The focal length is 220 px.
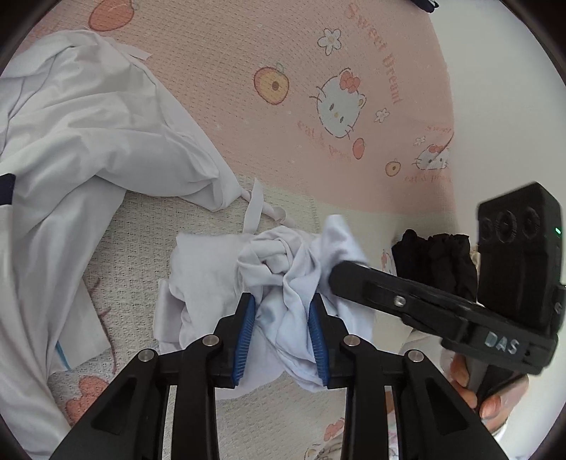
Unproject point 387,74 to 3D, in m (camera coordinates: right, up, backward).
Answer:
(0.223, 0.351, -0.317)

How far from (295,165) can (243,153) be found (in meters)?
0.09

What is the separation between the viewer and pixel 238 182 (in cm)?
19.5

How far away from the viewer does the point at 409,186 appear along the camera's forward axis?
625mm

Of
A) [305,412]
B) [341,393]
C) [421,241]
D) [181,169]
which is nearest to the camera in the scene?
[181,169]

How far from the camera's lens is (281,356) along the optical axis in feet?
0.34

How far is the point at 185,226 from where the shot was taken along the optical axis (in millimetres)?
145

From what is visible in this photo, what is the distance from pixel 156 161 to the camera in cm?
10.7

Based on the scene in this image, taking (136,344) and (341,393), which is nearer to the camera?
(136,344)

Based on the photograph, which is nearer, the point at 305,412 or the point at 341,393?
the point at 305,412

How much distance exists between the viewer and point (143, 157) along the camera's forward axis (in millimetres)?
97

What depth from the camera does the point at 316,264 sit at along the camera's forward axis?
0.12 m

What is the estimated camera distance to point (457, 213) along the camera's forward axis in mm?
538

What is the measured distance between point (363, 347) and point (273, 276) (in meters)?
0.06

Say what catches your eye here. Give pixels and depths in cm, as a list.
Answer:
- dark bunched cloth (435, 262): 42.0 cm
- small crumpled white garment (209, 280): 12.4 cm

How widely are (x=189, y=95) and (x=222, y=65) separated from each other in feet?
0.22

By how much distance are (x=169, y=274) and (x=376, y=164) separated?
59.7cm

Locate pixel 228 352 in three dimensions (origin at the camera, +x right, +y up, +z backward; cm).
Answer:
(-2.0, -4.2, -7.3)
